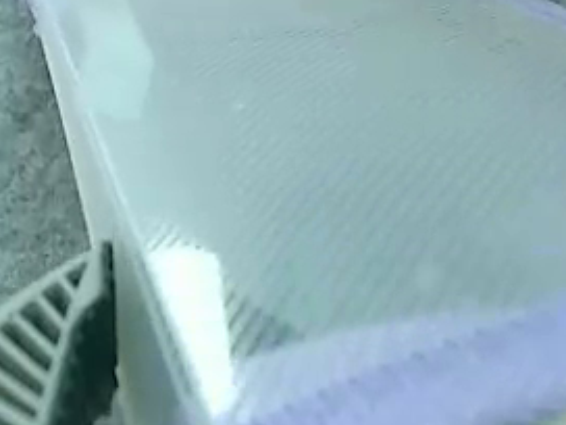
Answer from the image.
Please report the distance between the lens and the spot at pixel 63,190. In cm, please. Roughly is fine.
26 cm.
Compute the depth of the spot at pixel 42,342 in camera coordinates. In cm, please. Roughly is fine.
11 cm.
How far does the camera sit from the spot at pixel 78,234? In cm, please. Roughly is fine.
26 cm.
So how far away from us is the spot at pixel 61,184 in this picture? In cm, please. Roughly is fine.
26 cm.
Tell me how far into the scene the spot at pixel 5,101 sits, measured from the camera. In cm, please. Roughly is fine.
25 cm.
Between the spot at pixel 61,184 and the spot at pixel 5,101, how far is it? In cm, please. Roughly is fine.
3 cm.
